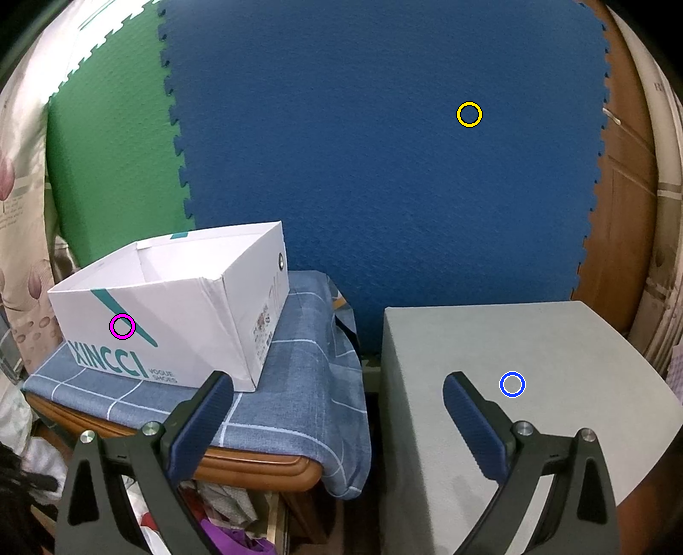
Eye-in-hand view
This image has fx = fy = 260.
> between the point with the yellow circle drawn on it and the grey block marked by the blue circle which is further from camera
the point with the yellow circle drawn on it
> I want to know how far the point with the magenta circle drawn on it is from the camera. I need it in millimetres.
~187 mm
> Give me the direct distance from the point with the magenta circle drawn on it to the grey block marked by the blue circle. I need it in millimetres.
~422 mm
